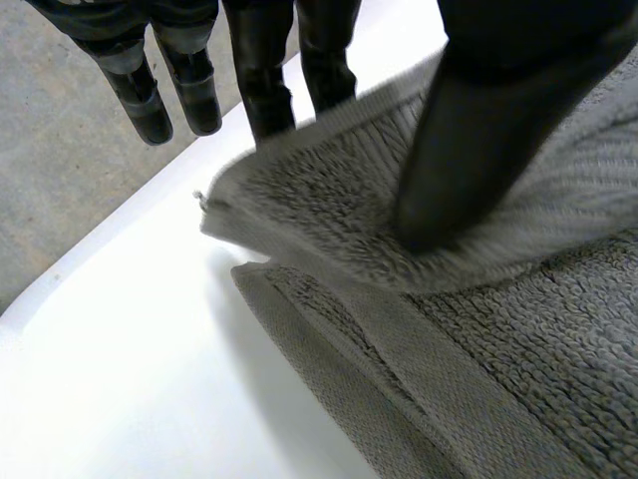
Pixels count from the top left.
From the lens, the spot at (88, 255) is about 0.44 m away.
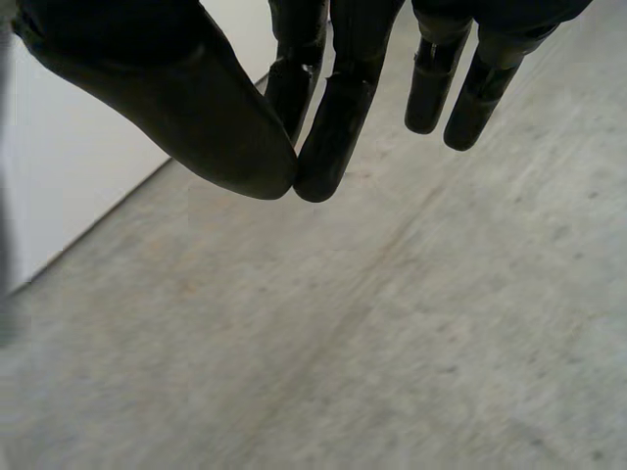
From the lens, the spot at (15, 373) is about 0.72 m away.
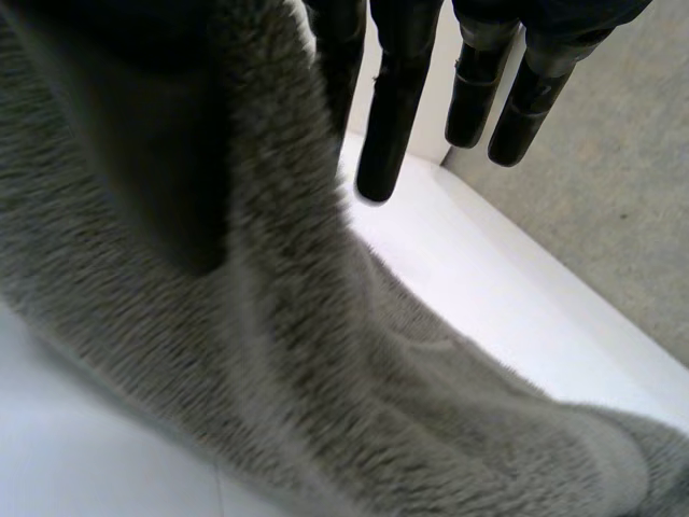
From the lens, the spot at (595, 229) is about 0.59 m away.
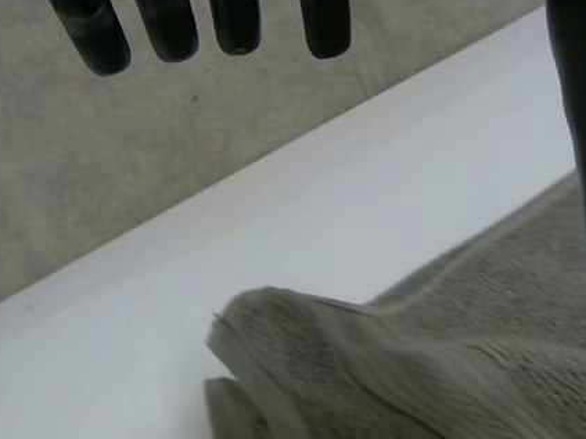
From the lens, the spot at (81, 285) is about 0.57 m away.
